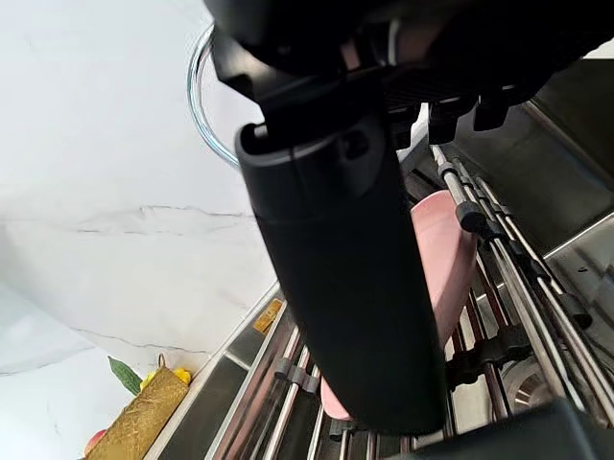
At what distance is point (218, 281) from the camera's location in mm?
590

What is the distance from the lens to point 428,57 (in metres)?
0.047

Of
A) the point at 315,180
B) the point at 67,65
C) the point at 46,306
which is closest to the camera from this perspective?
the point at 315,180

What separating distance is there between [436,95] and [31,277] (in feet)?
2.741

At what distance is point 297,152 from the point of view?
0.151 ft

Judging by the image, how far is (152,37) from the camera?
1.408 feet

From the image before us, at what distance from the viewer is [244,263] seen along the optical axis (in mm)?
573

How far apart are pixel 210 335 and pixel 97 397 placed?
0.304 metres

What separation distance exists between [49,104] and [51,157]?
0.293ft

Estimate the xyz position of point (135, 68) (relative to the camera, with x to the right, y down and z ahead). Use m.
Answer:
(-0.274, -0.254, 0.445)

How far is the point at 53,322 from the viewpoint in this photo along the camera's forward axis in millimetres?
651

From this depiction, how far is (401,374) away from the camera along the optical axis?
0.062m

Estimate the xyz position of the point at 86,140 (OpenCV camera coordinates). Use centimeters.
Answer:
(-38.5, -15.7, 48.9)

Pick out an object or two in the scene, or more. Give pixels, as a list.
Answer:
- plate (443,260)

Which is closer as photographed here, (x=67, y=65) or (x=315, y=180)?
(x=315, y=180)

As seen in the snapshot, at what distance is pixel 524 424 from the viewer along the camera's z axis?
0.170ft

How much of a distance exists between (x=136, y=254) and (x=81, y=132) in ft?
0.763
